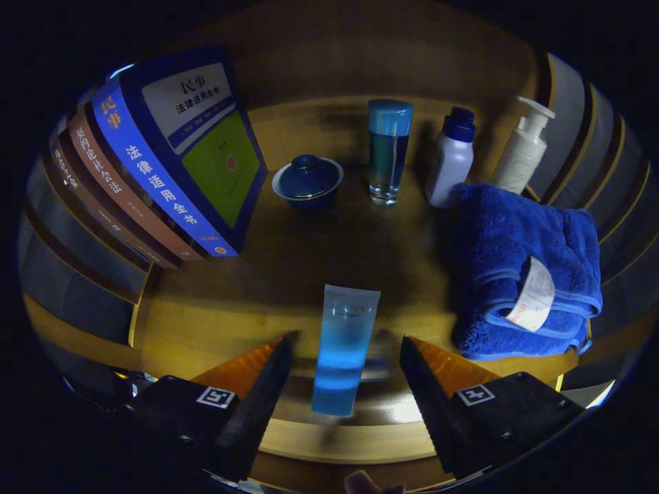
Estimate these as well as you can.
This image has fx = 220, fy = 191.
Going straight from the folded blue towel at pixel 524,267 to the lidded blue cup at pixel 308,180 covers 205 millimeters.
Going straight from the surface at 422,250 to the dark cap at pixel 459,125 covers 145 millimeters.
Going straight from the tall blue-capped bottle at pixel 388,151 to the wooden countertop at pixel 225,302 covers 228 millimeters.
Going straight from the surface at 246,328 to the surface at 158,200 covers 156 millimeters.
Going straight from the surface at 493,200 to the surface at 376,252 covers 124 millimeters.
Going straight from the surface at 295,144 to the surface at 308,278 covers 210 millimeters.
